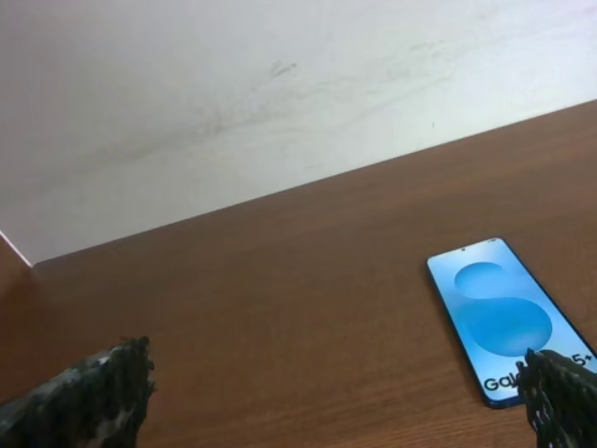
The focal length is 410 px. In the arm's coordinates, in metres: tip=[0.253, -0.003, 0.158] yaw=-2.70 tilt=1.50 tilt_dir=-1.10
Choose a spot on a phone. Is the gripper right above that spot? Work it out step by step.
Phone: pixel (510, 321)
Where the gripper would land: below the picture
Offset right in the picture: about 0.076 m
Offset up in the picture: about 0.152 m
Picture right, in the arm's axes = (cos(yaw), sin(yaw)) = (cos(-2.70), sin(-2.70)) = (-0.904, -0.427)
Picture up, in the arm's axes = (-sin(yaw), cos(yaw)) = (0.427, -0.904)
Move = offset right * picture right + offset up * picture up = 0.076 * (-0.904, -0.427) + 0.152 * (0.427, -0.904) = (-0.004, -0.170) m
Target = tip + move = (0.253, -0.003) + (-0.004, -0.170) = (0.249, -0.173) m
Distance to move = sqrt((-0.004)^2 + (-0.170)^2) = 0.170 m
Lined up (within 0.02 m)? 0.170 >= 0.02, so no
